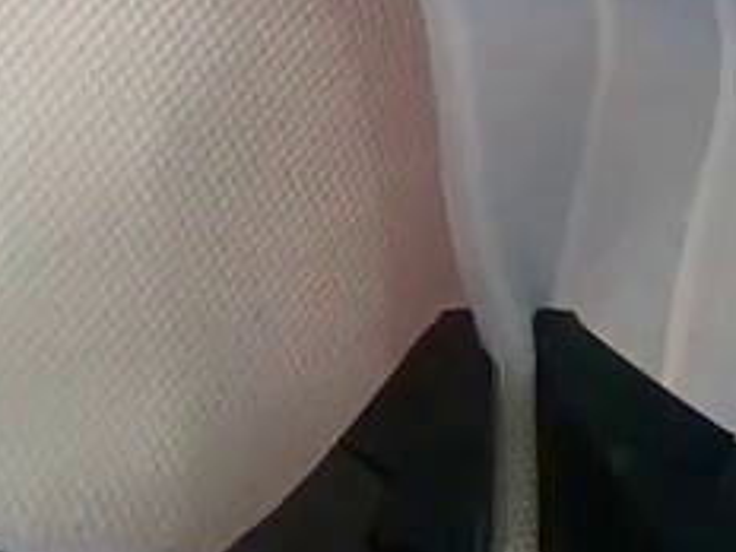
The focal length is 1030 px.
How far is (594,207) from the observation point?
0.12 metres

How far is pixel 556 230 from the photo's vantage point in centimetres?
11.6

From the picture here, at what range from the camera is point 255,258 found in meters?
0.14

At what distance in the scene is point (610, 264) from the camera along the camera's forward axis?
4.78 inches

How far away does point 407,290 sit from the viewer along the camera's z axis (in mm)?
140

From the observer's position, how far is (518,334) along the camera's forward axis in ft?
0.33

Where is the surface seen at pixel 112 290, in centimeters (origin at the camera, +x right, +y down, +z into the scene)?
(-3.2, 0.1, 13.4)

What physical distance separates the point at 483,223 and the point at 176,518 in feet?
0.21

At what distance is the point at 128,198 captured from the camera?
130mm

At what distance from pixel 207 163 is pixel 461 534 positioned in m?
0.08

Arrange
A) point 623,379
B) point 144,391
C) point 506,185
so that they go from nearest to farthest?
1. point 623,379
2. point 506,185
3. point 144,391

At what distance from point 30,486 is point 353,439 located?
77 mm

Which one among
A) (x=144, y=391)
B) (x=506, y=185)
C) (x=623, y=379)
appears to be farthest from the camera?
(x=144, y=391)

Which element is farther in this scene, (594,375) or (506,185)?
(506,185)

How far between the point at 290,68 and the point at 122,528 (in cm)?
6.6

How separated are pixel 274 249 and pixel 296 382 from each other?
19mm

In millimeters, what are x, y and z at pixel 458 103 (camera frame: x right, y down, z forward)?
(10, -18, 108)

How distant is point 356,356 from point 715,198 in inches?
2.04

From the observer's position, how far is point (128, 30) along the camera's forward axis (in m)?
0.12

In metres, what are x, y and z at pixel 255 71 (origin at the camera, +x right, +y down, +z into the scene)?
(-0.014, -0.025, 0.128)

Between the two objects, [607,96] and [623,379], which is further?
[607,96]

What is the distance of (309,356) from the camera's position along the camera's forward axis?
0.14 m
